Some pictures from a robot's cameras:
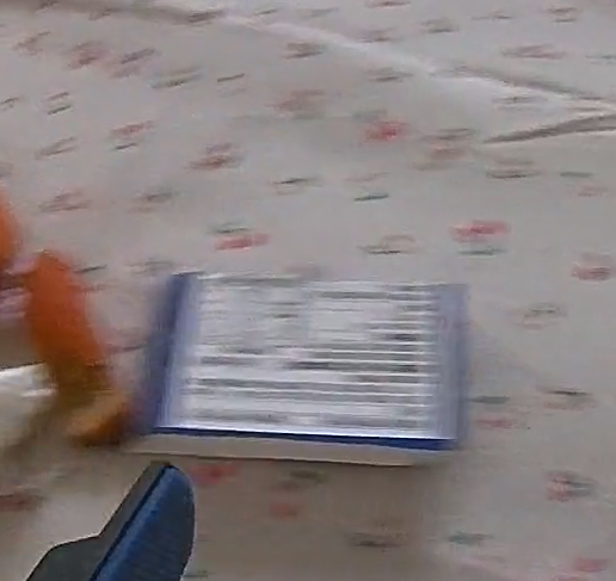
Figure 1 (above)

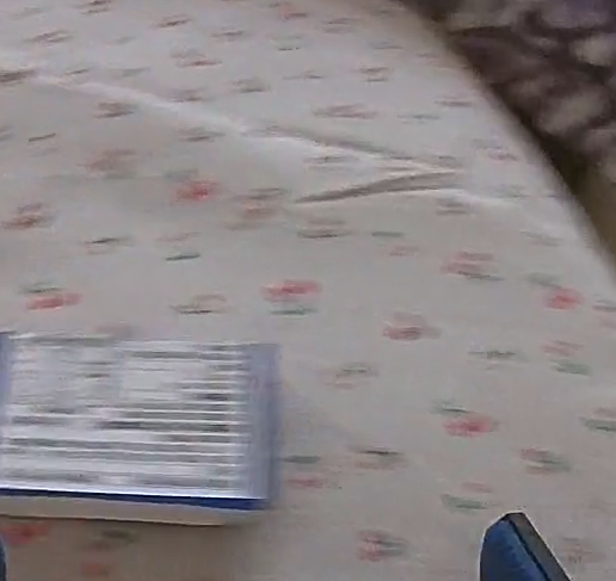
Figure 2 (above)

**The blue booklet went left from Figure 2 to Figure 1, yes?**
no

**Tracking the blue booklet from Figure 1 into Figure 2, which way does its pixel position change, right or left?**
left

